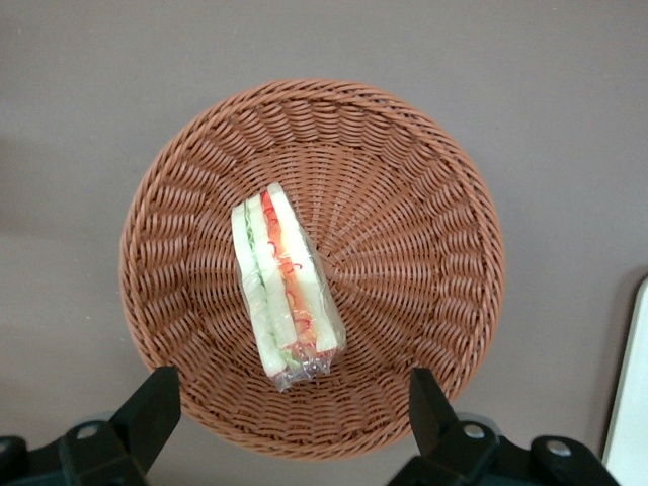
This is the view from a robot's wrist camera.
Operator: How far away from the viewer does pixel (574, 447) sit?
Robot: 9.4 cm
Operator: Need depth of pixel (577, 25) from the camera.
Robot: 33.7 cm
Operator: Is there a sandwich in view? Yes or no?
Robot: yes
